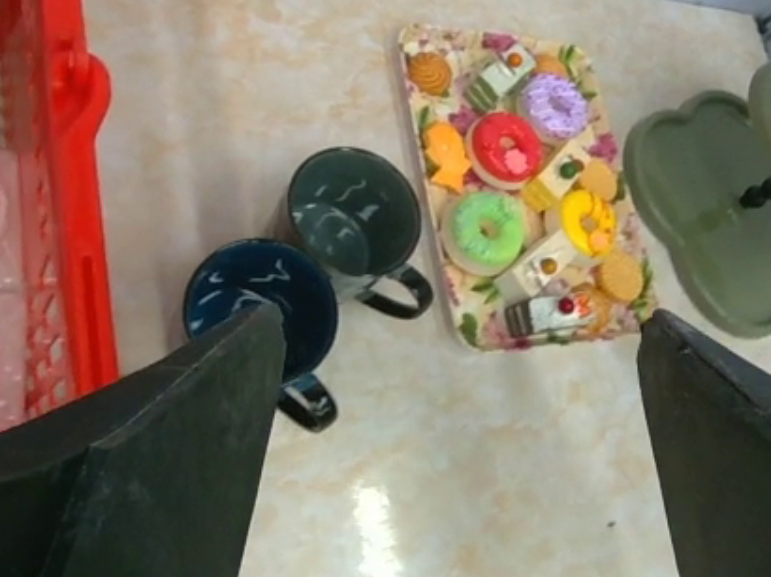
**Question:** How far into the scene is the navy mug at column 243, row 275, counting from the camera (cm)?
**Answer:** 45.5

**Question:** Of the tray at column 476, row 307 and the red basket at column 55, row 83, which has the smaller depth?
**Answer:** red basket

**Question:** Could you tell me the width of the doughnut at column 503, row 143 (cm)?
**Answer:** 6.6

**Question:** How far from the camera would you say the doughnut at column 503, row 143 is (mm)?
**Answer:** 617

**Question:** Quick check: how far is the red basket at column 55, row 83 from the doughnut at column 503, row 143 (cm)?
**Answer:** 40.6

